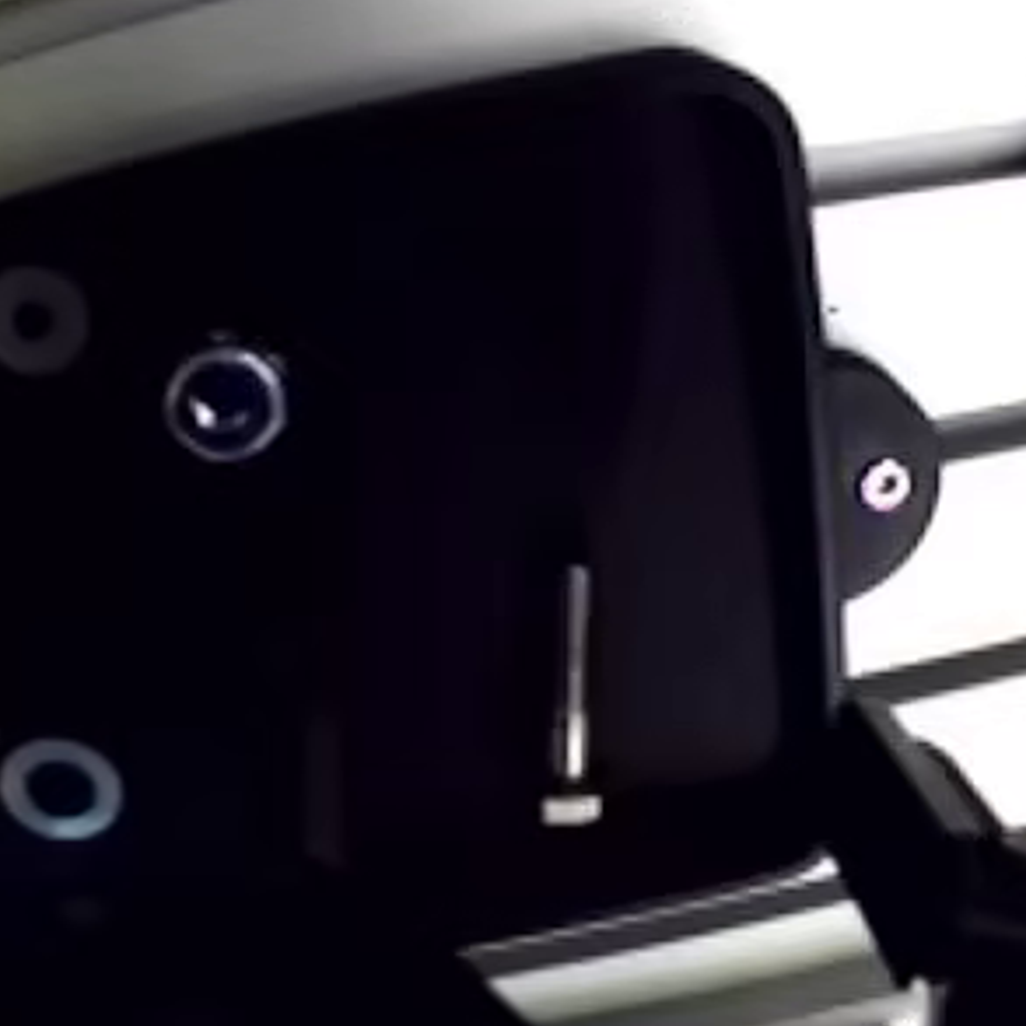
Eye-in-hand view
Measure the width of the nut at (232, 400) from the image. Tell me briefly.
Best guess: 18 millimeters.
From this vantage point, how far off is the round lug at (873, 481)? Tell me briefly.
Close to 211 millimeters.
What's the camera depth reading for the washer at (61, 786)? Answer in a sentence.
Its depth is about 242 millimeters.
